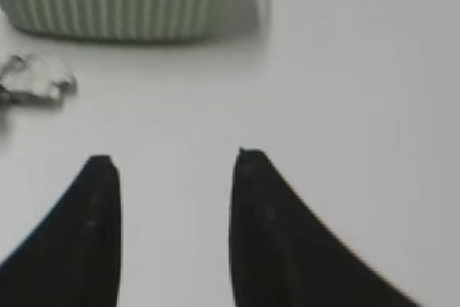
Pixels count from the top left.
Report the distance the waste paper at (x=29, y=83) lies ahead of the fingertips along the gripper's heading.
Roughly 0.322 metres.
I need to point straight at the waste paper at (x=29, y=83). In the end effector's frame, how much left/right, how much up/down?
Left by 0.100 metres; down by 0.128 metres.
